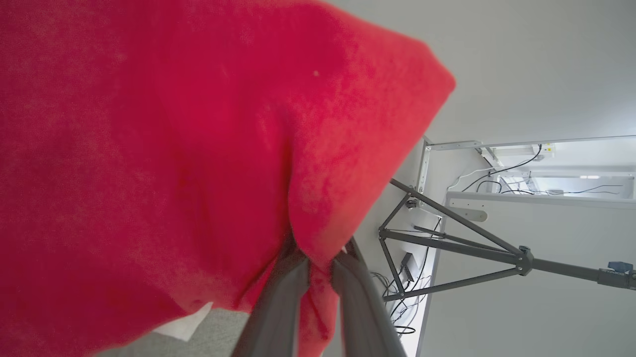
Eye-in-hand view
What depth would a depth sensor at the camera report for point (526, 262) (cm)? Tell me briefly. The z-distance from the camera to point (526, 262) is 48.7 cm.
